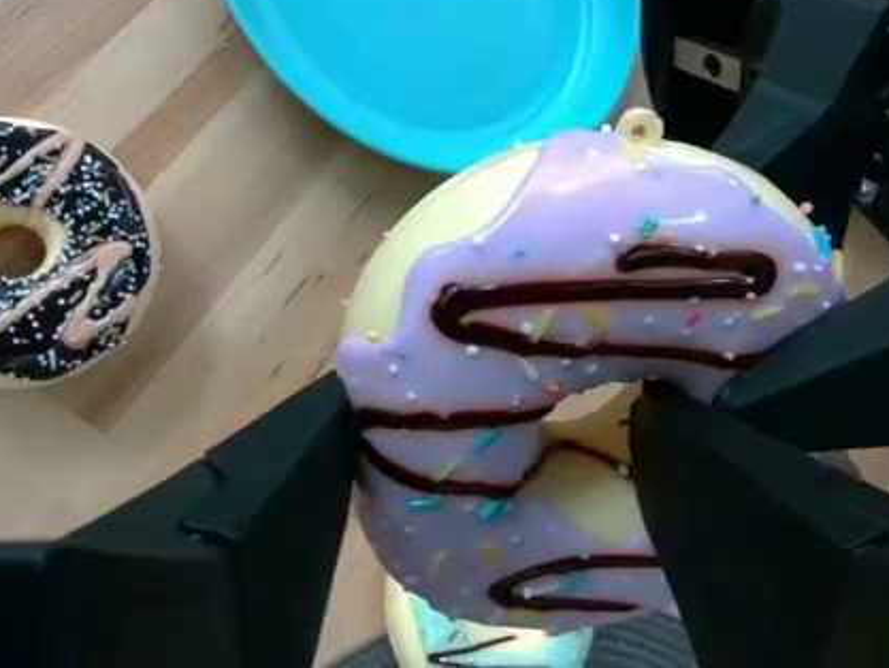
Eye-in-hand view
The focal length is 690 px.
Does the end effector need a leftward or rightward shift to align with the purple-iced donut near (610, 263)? right
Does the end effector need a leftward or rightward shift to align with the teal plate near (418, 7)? left
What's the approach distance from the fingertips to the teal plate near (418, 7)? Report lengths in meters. 0.22 meters
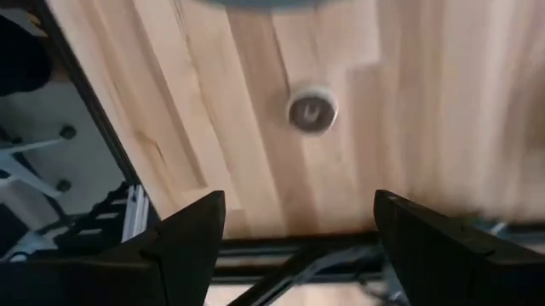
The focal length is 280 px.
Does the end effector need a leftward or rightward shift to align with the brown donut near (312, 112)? right
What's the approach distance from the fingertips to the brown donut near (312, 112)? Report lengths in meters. 0.17 meters
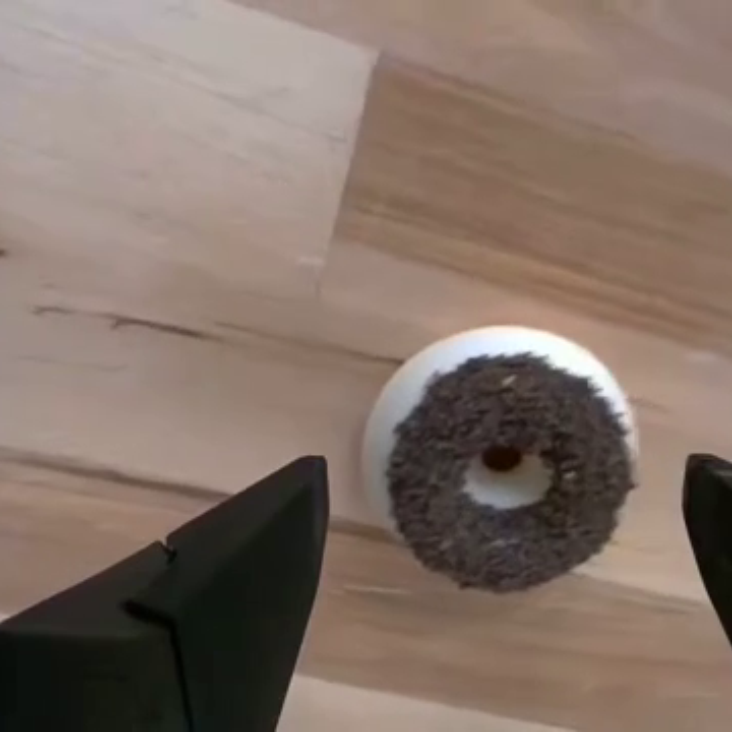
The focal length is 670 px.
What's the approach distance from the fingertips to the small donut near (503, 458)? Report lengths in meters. 0.01 meters
